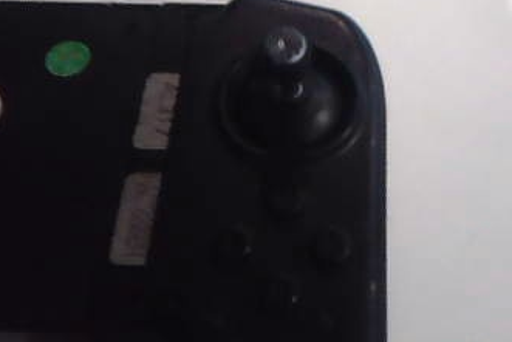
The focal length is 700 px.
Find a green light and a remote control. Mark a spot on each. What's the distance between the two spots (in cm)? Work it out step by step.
Green light: at (68, 58), depth ≈ 16.5 cm
Remote control: at (88, 171), depth ≈ 15.0 cm
Offset in the image plane ≈ 2.7 cm
Depth offset = 16.5 - 15.0 = 1.5 cm
Distance = √(offset in the image plane² + depth offset²) = √(2.7² + 1.5²) = 3.1 cm
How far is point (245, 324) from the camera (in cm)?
12.3
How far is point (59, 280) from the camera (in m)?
0.138
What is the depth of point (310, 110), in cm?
14.3
